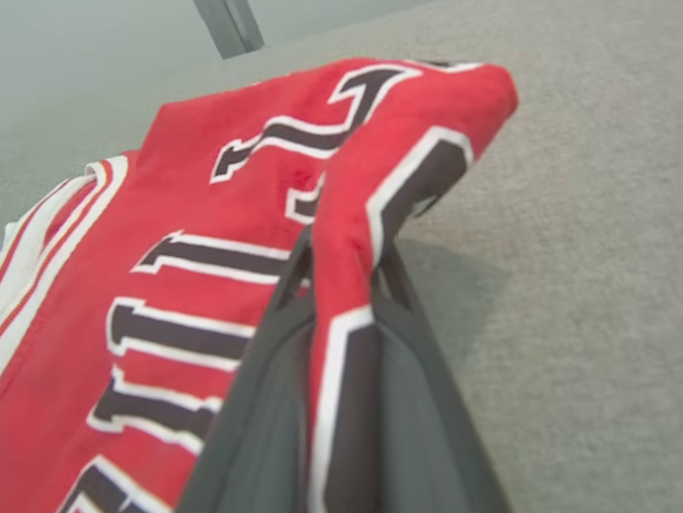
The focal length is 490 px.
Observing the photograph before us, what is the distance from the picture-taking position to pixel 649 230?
15.6 cm

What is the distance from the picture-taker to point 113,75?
0.687m

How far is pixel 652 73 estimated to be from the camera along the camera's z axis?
0.205 meters

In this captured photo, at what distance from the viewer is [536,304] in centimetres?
15.1

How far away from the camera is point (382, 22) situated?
1.098ft

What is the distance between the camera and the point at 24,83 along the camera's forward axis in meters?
0.700

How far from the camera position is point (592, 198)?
0.170 meters

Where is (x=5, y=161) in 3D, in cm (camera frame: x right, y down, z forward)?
(-25.1, -7.1, 35.7)

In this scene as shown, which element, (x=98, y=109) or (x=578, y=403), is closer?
(x=578, y=403)

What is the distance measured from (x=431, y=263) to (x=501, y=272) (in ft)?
0.078

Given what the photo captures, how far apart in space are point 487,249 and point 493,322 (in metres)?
0.029

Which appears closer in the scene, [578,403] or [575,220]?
[578,403]

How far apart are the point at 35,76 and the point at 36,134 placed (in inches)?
16.07

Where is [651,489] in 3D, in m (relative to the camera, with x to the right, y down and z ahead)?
(0.073, 0.055, 0.116)

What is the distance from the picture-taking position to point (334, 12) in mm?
632

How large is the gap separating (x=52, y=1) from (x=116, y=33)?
0.280 ft
